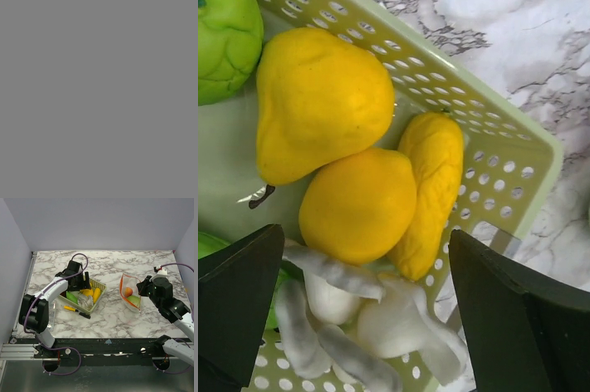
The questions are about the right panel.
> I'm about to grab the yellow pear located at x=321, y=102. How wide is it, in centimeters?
The yellow pear located at x=321, y=102: about 7.0 centimeters.
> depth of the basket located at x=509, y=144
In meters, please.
It's roughly 0.228 meters from the lens.
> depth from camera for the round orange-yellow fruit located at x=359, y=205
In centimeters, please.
Estimated at 18.0 centimeters.
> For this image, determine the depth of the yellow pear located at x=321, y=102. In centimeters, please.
It's roughly 15.2 centimeters from the lens.
